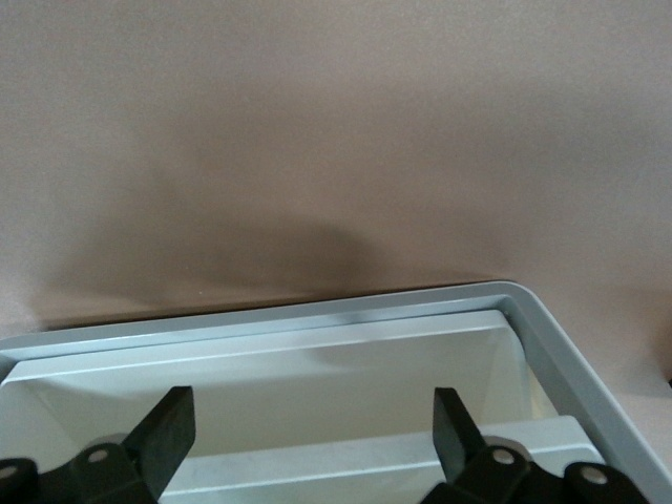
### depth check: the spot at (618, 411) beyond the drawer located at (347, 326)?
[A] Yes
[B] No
[B]

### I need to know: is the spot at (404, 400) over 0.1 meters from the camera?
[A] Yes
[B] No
[A]

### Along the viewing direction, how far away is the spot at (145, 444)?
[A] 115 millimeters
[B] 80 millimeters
[A]

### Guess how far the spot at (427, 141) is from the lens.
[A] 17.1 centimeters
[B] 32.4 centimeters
[A]

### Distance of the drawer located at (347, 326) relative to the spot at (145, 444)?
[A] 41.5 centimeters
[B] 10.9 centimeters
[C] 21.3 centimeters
[B]

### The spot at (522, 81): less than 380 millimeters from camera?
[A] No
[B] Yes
[B]

